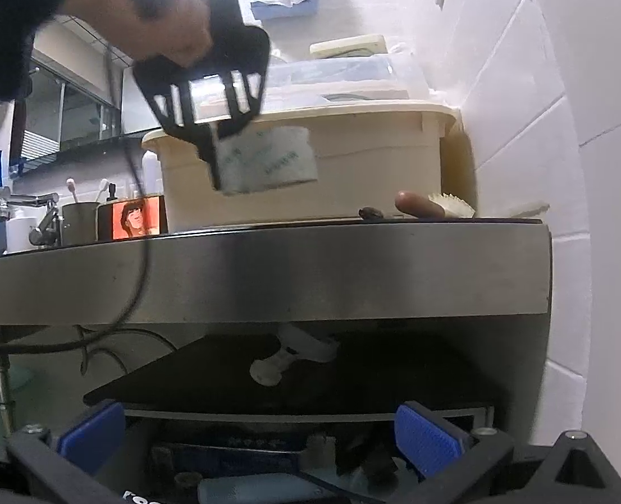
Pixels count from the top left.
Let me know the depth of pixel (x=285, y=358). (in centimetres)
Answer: 50.8
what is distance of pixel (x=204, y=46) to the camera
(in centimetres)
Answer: 30.9
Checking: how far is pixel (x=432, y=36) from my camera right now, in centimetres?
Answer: 60.4
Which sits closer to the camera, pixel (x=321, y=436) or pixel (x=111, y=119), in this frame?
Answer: pixel (x=321, y=436)
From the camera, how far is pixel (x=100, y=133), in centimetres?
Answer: 260.2
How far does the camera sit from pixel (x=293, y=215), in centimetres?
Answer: 54.3
